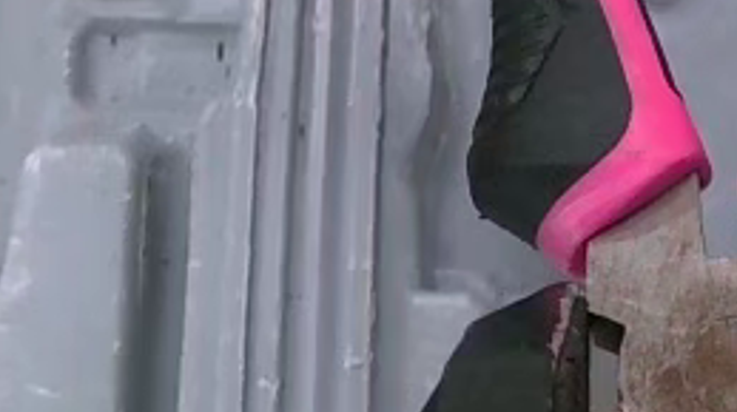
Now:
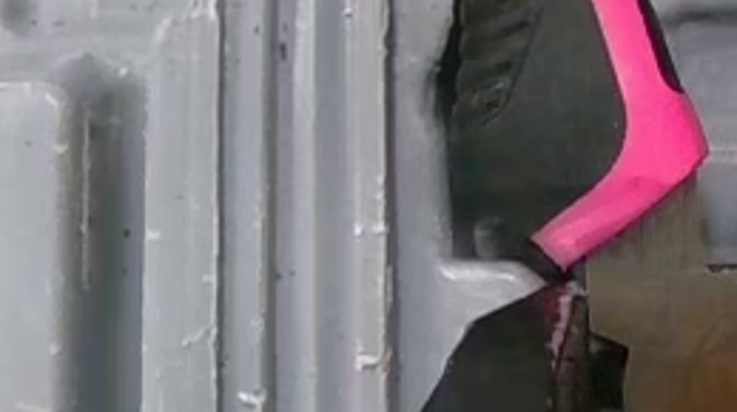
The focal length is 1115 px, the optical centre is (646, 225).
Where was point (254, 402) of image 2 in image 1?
[270, 388]
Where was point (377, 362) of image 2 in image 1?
[362, 363]
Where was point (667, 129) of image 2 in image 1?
moved
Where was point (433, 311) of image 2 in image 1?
[405, 329]
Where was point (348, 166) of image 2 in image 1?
[346, 217]
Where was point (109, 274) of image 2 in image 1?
[156, 292]
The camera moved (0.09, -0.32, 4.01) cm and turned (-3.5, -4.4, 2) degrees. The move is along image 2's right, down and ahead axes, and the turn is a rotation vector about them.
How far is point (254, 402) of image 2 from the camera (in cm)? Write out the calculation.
In image 1: (270, 388)
Lens distortion: small
Corrected for the turn = (270, 388) rotated by (3.5, 4.4, -2) degrees = (370, 327)
Disparity in x = 370 - 254 = 116 px
Pixels from centre = 370 - 646 = -276 px
Depth = (focal length * move right - pixels from centre * move ahead) / disparity = (1115 * 0.09 - (-276) * 4.01) / 116 = (100.35 - (-1106.76)) / 116 = 1207.11 / 116 = 10.4 cm
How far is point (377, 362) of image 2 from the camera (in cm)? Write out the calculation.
In image 1: (362, 363)
Lens distortion: small
Corrected for the turn = (362, 363) rotated by (3.5, 4.4, -2) degrees = (457, 301)
Disparity in x = 457 - 377 = 80 px
Pixels from centre = 457 - 646 = -189 px
Depth = (focal length * move right - pixels from centre * move ahead) / disparity = (1115 * 0.09 - (-189) * 4.01) / 80 = (100.35 - (-757.89)) / 80 = 858.24 / 80 = 10.7 cm
